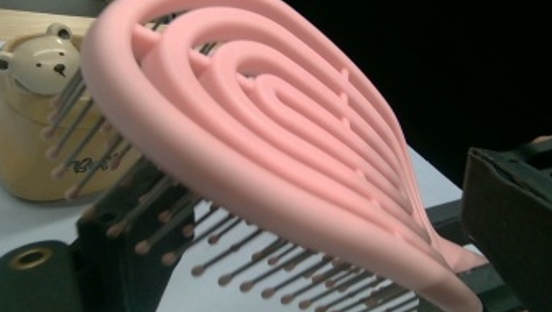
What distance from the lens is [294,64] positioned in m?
0.09

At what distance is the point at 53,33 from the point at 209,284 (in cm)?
16.0

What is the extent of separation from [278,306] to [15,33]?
1.166 ft

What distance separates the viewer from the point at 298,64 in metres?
0.10

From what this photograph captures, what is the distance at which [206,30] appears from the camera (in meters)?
0.08

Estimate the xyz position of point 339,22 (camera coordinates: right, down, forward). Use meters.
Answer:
(0.249, -0.525, 1.375)

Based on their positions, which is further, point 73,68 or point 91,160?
point 91,160

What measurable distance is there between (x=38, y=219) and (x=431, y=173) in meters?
0.43

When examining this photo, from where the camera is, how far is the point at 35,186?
20.3cm

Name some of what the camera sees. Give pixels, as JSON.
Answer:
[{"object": "bristles", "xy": [271, 266]}]

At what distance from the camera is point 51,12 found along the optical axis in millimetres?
1519

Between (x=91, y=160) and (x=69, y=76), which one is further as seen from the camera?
(x=91, y=160)

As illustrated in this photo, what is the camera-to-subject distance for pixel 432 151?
1.21 metres

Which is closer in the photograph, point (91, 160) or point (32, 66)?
point (32, 66)

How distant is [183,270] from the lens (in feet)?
0.73

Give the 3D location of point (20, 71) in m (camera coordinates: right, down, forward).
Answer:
(-0.111, -0.037, 0.158)

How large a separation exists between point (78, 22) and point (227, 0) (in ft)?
1.34

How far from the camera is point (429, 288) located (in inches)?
2.89
